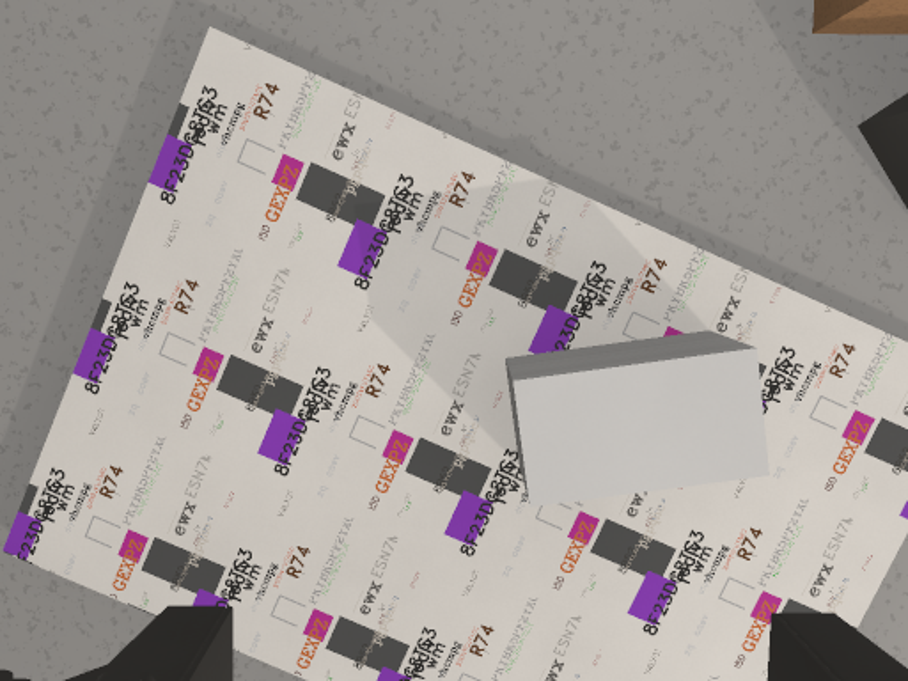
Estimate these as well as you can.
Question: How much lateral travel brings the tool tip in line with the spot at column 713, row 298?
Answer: Maybe 2.8 in right.

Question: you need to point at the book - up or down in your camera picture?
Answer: Shift up.

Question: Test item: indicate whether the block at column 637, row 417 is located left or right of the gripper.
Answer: Right, no doubt.

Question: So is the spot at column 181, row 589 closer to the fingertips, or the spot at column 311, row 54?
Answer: The spot at column 181, row 589 — that one's closer.

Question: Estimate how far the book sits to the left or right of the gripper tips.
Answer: Probably 1.1 in left.

